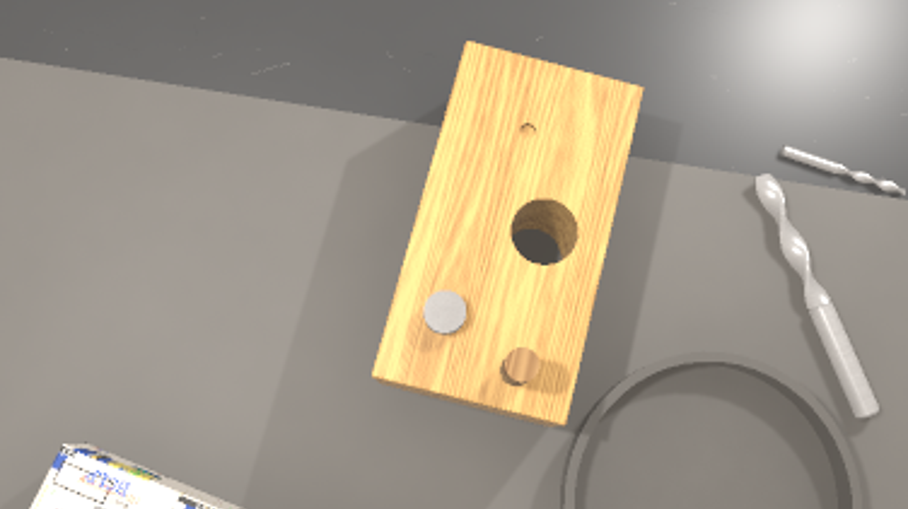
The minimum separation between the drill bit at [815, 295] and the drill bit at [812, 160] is 0.6 inches.
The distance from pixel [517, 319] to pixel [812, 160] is 7.7 inches.
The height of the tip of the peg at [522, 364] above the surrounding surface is 1.4 inches.
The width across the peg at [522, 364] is 0.5 inches.
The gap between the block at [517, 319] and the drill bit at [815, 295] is 2.9 inches.
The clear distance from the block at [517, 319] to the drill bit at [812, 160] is 3.4 inches.
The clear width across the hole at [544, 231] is 1.2 inches.
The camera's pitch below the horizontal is 80°.
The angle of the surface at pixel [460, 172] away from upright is 90°.
